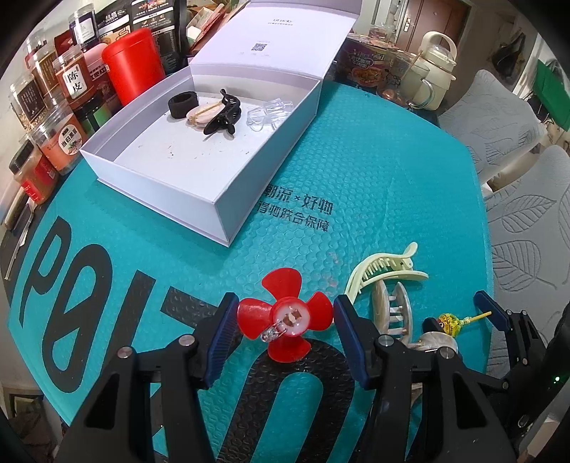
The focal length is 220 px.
Prompt: Let me know how far beyond the surface at (315, 424) the surface at (447, 206) sits along the viewing direction. Report lengths in metres. Format: JSON
Response: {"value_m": 0.090}

Prompt: Let me know how far beyond the surface at (148, 251) the surface at (328, 108) sits along the viewing direction. Report lengths in metres. Format: JSON
Response: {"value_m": 0.102}

Prompt: Let me know how far beyond the surface at (148, 240) the surface at (358, 172) sits along the viewing direction. Report lengths in metres. Format: JSON
Response: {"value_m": 0.047}

